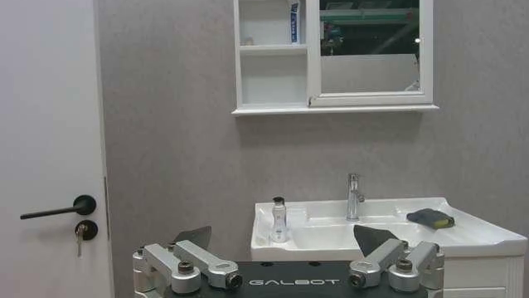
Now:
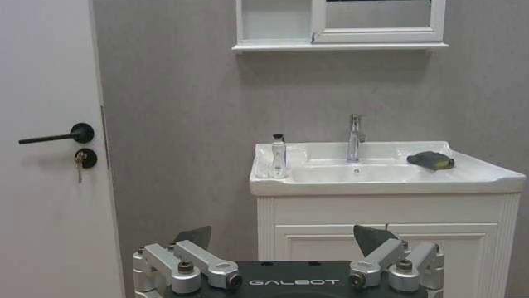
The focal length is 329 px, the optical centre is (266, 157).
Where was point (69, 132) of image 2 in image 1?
[71, 205]
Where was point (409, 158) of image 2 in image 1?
[408, 215]
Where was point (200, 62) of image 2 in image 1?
[200, 125]
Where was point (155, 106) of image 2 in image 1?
[155, 167]
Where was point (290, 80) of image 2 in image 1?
[288, 140]
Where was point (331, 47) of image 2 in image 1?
[327, 111]
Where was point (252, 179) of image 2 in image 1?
[253, 246]
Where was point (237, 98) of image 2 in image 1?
[237, 158]
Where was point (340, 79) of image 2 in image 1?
[337, 139]
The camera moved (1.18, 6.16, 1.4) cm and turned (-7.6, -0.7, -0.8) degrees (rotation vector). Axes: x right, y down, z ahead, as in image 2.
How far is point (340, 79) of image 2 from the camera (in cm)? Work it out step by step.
In image 1: (337, 139)
Lens distortion: small
Without the rotation = (337, 139) rotated by (7.6, 0.7, 0.8) degrees = (343, 96)
Disparity in y = 96 − 79 = 17 px
Pixels from centre = 96 − 157 = -61 px
Depth = (focal length × move down − pixels from centre × move ahead) / disparity = (329 × 6.16 − (-61) × 1.4) / 17 = (2026.64 − (-85.4)) / 17 = 2112.04 / 17 = 124.2 cm
